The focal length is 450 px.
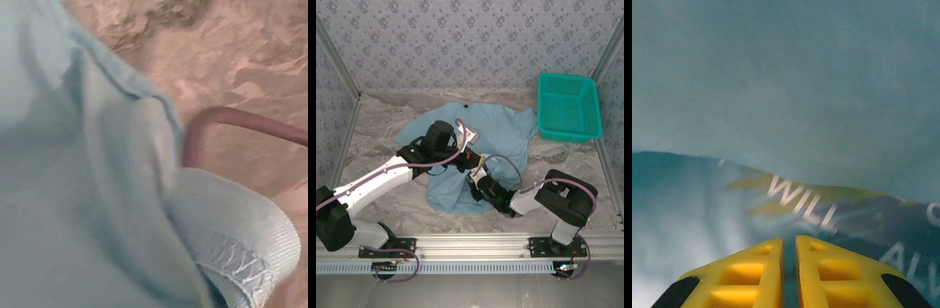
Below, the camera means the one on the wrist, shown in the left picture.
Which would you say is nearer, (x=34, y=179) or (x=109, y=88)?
(x=34, y=179)

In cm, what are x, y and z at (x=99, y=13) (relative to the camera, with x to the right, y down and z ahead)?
(-4.6, -12.1, 40.3)

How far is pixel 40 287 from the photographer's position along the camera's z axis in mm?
290

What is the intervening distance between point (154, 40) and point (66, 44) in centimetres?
8.4

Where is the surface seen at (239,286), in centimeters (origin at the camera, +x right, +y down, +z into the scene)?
(1.5, 2.4, 7.9)

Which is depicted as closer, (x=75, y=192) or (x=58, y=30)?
(x=75, y=192)

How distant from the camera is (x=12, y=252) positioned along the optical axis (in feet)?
0.963

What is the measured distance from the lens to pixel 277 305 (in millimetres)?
339

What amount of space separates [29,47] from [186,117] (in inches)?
5.23

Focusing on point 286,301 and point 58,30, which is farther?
point 58,30

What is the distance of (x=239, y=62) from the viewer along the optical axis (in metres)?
0.439

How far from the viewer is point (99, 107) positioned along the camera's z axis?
13.84 inches

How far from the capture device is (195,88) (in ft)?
1.329

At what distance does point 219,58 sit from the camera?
432mm

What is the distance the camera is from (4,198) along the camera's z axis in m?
0.307

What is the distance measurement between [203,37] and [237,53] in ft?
0.122

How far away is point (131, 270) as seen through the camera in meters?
0.302

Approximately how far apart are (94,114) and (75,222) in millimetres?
82

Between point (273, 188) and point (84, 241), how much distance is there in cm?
17.1

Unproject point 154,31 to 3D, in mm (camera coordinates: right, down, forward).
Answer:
(2, -111, 417)

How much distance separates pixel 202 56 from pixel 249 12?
99mm
